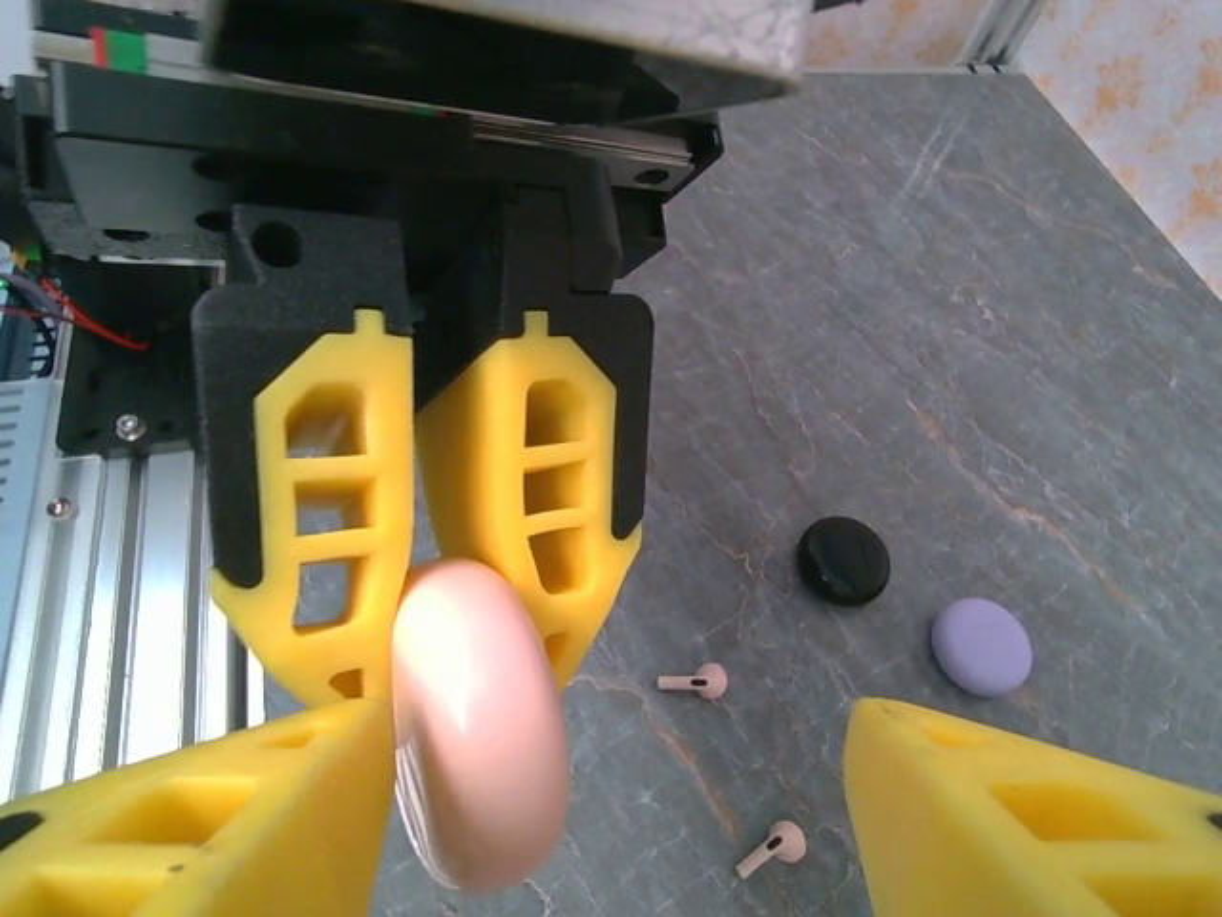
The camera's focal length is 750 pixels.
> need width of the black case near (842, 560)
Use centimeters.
4.9 cm
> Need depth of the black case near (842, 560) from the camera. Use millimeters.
385 mm
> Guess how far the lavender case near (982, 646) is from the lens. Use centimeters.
37.1 cm
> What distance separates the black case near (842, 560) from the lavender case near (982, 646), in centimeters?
7.9 cm
